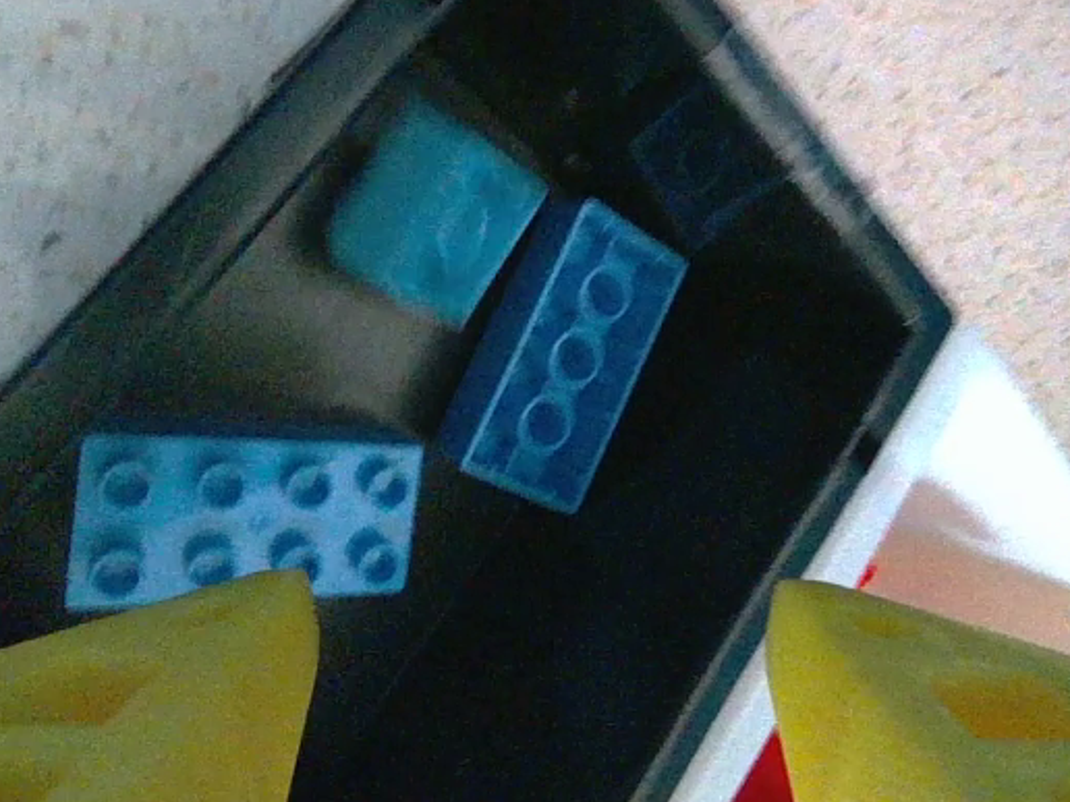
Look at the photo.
Set the gripper width for the blue lego at [562, 349]: how wide is it?
Answer:
Just about 3.5 cm.
Before I go further, how long is the blue lego at [562, 349]?
Answer:
6.4 cm end to end.
which is nearer, the blue lego at [562, 349] or the blue brick at [181, 514]
Answer:
The blue brick, I think.
Estimate the true distance between the blue lego at [562, 349] and the blue brick at [181, 514].
Answer:
roughly 8.5 cm
